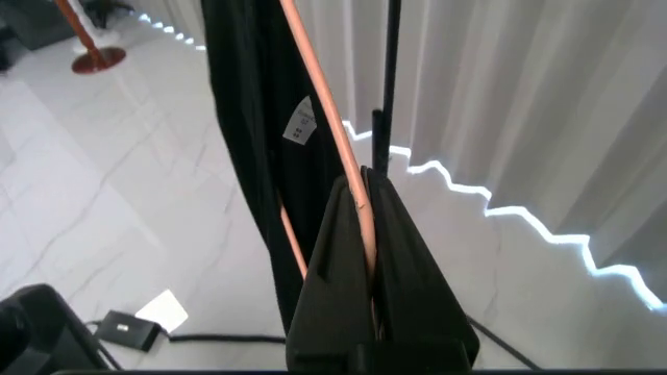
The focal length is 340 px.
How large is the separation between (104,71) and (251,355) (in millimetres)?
2152

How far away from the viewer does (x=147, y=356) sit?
114.2 cm

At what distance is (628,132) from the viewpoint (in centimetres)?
90.6

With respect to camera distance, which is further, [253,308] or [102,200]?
[102,200]

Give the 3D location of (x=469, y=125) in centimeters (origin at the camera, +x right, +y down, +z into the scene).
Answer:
(51.0, -22.6, 124.3)

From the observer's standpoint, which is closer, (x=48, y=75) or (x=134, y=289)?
(x=134, y=289)

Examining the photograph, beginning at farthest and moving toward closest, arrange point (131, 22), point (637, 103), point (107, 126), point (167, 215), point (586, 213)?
point (131, 22)
point (107, 126)
point (167, 215)
point (586, 213)
point (637, 103)

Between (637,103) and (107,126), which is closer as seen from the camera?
(637,103)

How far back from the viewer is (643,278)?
109.2cm

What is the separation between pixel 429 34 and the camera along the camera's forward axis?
3.679 feet

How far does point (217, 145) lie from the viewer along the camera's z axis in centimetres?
169.3

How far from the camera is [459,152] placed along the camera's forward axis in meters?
1.350

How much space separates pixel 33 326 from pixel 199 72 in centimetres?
192.3

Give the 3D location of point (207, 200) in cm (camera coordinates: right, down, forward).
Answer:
(-54.7, 6.1, 149.6)

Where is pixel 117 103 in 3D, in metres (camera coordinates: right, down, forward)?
(-1.279, -0.497, 2.003)

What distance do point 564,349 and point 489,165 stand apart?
0.672 metres

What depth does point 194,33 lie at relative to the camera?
7.411 feet

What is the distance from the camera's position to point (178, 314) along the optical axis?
121.3cm

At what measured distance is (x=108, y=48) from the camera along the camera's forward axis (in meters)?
2.442

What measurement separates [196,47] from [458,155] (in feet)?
6.145

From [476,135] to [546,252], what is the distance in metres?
0.510

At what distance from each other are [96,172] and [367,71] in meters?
1.422

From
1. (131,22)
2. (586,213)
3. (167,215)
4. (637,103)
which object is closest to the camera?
(637,103)
